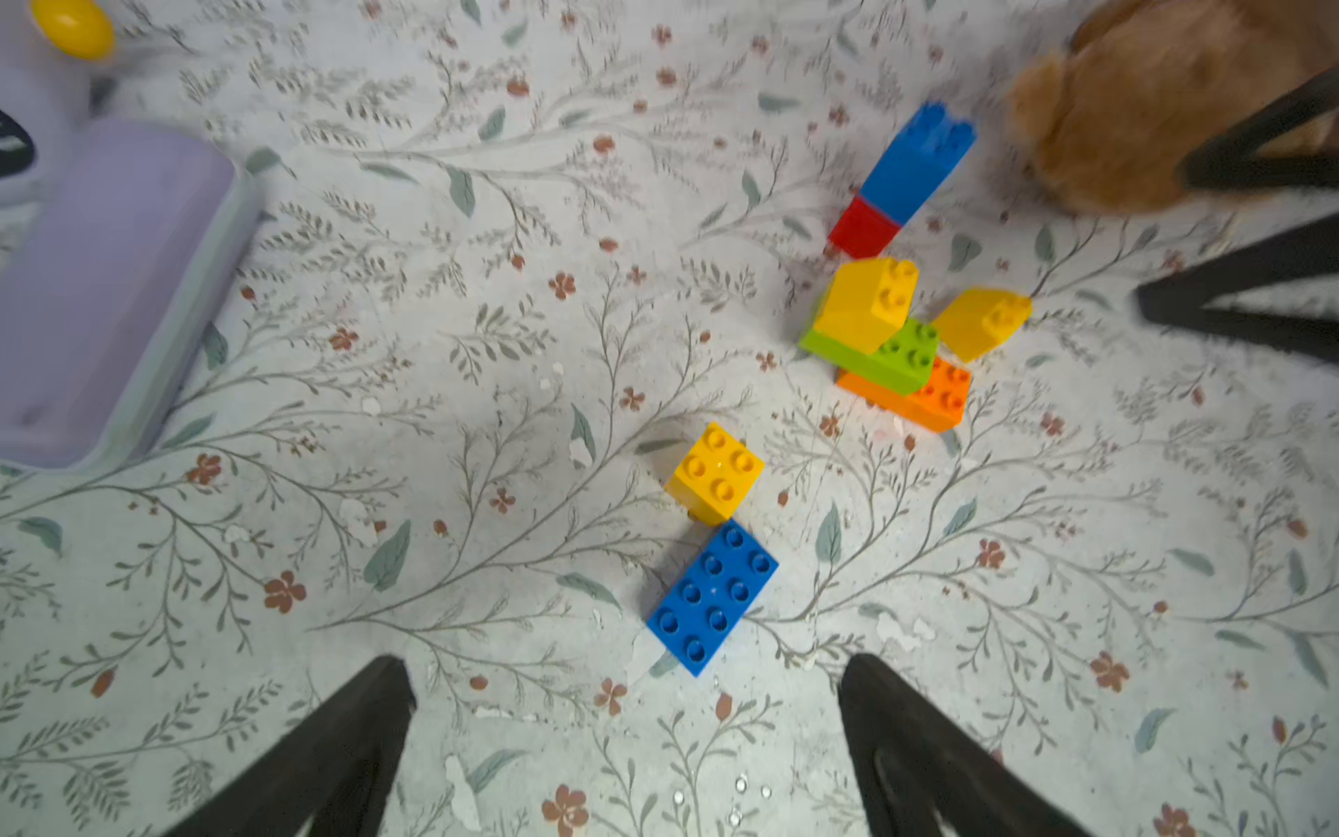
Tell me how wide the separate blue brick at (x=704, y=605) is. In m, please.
0.032 m.
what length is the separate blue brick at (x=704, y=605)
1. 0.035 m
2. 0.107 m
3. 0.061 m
3
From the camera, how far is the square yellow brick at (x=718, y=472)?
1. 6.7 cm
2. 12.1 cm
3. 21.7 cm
3
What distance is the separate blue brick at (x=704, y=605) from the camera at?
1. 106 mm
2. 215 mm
2
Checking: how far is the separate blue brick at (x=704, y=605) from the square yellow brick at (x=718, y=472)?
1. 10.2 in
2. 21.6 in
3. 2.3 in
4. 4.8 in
3
